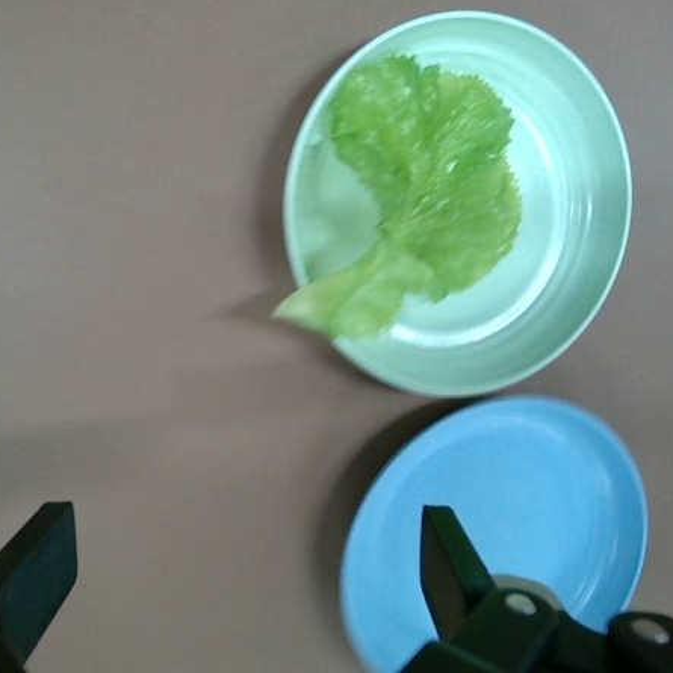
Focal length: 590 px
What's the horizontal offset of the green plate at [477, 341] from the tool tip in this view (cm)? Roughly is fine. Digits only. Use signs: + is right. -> 12
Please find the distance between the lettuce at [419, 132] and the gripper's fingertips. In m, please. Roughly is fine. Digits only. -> 0.22
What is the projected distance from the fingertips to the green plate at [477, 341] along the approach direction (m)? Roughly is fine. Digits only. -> 0.17
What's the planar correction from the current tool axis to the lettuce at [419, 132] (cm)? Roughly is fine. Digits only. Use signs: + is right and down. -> (8, -14)
